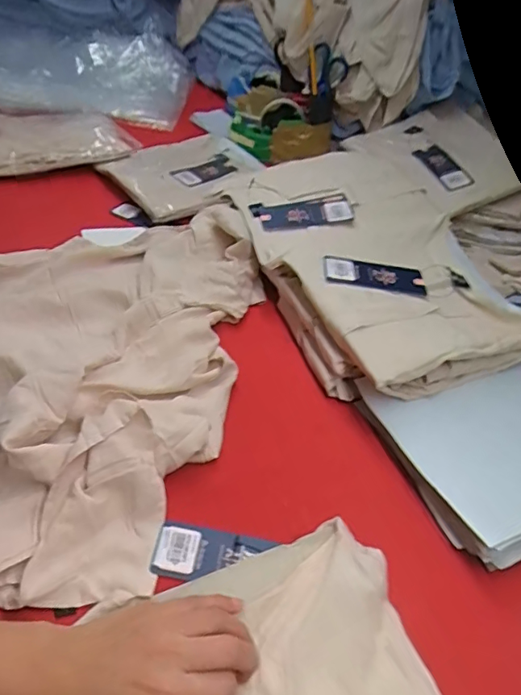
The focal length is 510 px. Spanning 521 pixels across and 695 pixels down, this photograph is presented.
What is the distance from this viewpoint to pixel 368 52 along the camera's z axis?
0.86 m

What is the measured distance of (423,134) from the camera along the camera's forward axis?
88.8 centimetres

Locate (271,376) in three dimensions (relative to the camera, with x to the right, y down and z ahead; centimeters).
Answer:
(1.3, 3.3, 58.8)

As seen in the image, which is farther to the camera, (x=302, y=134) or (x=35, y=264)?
(x=302, y=134)

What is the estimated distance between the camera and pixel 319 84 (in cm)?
91.3

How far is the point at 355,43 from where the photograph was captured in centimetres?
86.6

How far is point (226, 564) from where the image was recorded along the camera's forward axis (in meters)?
0.42

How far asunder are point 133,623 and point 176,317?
0.33 meters

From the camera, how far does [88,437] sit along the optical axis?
1.423ft

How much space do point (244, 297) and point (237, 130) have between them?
482mm

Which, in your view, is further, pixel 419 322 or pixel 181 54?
pixel 181 54

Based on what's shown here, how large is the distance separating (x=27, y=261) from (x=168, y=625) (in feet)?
1.56

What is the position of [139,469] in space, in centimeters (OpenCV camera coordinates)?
(-10.3, 10.3, 43.1)

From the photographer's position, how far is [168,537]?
16.93 inches

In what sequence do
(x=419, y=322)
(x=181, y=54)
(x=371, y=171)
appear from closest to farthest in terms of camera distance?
(x=419, y=322) < (x=371, y=171) < (x=181, y=54)

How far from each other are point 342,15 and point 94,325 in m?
0.69

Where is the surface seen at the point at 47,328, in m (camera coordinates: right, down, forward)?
(-0.244, -0.022, 0.583)

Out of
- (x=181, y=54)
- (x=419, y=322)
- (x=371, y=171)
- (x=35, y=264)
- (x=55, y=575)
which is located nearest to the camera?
(x=55, y=575)

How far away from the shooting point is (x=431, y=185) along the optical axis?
2.477ft

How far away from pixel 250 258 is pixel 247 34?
73.6 cm

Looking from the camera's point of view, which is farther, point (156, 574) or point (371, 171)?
point (371, 171)

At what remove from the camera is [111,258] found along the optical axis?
68.8 cm

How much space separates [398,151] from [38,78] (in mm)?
768
